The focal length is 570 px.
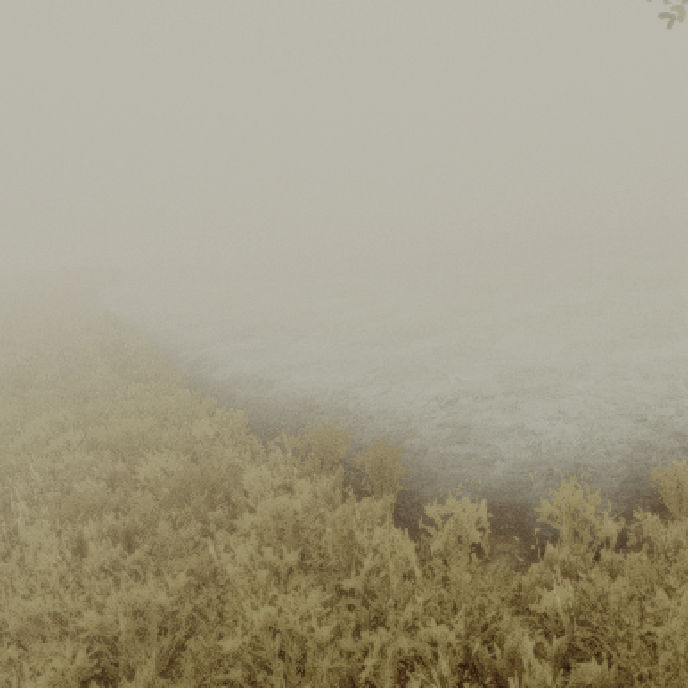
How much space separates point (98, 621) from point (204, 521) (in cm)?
201

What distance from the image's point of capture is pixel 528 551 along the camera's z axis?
4.80 m

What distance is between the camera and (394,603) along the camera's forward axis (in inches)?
171

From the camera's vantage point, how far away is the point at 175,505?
585cm

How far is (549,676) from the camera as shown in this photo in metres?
2.99

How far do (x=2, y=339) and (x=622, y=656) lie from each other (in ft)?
54.5

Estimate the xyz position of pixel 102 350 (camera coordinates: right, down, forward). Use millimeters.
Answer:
(-5155, 86, 13439)

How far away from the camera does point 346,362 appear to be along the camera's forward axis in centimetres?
1175

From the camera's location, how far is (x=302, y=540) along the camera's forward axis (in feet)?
17.3

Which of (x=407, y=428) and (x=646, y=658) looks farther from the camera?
(x=407, y=428)

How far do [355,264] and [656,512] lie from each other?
27.2 m

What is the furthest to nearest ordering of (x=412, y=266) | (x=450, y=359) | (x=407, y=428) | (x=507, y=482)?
(x=412, y=266) > (x=450, y=359) > (x=407, y=428) > (x=507, y=482)

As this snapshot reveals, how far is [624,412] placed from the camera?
24.0 feet

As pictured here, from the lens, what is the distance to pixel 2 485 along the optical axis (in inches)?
292

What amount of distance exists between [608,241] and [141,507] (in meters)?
28.9

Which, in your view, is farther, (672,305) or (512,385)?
(672,305)

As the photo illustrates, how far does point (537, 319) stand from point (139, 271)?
107ft

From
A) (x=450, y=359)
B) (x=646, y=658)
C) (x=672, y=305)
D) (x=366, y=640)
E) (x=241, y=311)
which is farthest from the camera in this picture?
(x=241, y=311)

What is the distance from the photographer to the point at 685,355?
9368 millimetres

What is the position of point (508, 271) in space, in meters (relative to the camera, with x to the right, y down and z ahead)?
(6.89, -3.02, 22.78)

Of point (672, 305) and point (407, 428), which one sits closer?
point (407, 428)
